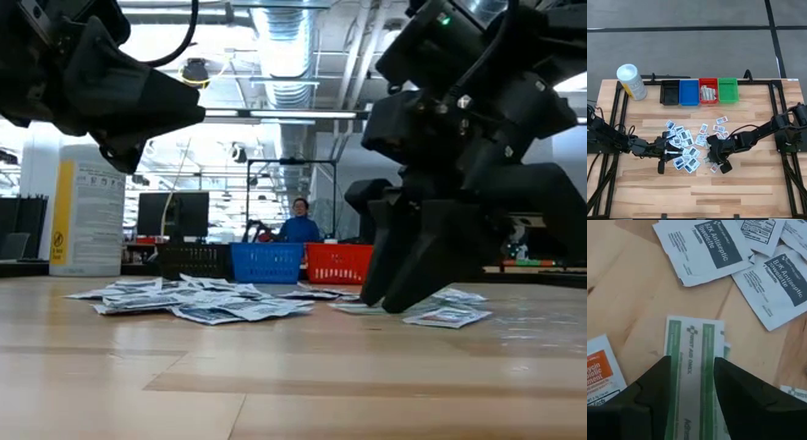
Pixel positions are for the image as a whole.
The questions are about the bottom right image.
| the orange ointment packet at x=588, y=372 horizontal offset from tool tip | 0.057 m left |
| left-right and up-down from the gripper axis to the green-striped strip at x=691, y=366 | 0.001 m left, 0.004 m down |
